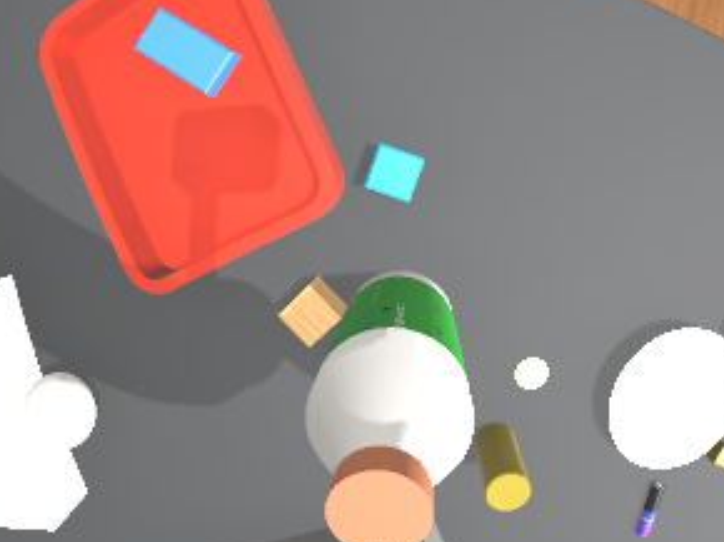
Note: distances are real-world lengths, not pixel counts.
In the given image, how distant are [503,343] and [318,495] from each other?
0.16 metres

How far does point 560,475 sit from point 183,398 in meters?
0.26

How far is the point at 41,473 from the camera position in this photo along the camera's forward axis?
0.32 meters

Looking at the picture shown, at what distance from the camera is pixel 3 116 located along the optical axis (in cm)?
31.0

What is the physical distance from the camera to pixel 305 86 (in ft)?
0.95

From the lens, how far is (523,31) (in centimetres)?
27.1

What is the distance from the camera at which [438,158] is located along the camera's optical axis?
0.29m

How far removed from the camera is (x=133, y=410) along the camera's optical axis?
0.34 metres

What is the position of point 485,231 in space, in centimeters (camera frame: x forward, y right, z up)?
(29.6, 6.9, 2.3)

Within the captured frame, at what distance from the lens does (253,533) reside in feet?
1.16

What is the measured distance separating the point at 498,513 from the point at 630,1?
1.111 feet

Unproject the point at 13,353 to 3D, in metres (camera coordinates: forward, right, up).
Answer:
(0.320, -0.245, -0.050)

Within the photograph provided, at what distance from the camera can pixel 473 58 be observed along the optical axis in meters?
0.28
